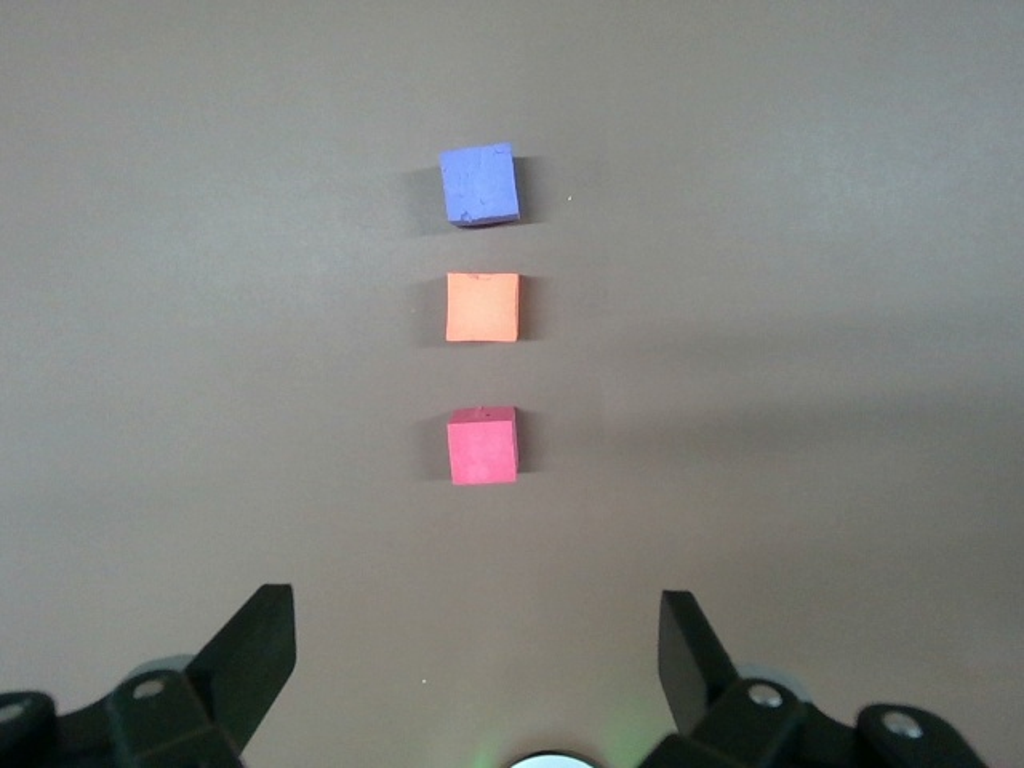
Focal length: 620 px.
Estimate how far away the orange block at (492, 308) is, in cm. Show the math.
Actual span ≈ 6.1 cm
Opposite edges: (448, 308), (517, 308)
Span in the image = 517 - 448 = 69 px
Depth = focal length · actual span / span in the image = 620 · 6.1 / 69 = 54.8 cm
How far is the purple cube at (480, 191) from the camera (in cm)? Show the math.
Actual span ≈ 6.3 cm
Opposite edges: (475, 148), (484, 224)
Span in the image = √((484 - 475)² + (224 - 148)²) = 77 px
Depth = focal length · actual span / span in the image = 620 · 6.3 / 77 = 50.7 cm
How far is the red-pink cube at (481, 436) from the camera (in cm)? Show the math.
Actual span ≈ 7.4 cm
Opposite edges: (480, 407), (485, 483)
Span in the image = √((485 - 480)² + (483 - 407)²) = 76 px
Depth = focal length · actual span / span in the image = 620 · 7.4 / 76 = 60.4 cm
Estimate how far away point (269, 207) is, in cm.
59.1
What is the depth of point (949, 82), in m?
0.557
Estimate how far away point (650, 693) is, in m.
0.673
